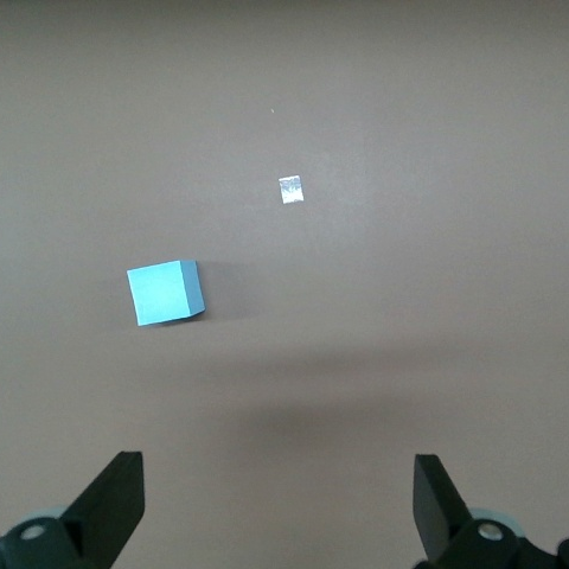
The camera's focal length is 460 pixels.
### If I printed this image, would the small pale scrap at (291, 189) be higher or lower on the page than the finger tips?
higher

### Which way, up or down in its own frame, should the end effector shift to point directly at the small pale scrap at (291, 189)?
up

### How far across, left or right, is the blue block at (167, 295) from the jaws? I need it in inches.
5.7in to the left

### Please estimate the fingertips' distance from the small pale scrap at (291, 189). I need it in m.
approximately 0.421m

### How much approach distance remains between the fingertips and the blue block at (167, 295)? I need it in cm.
approximately 33.9cm

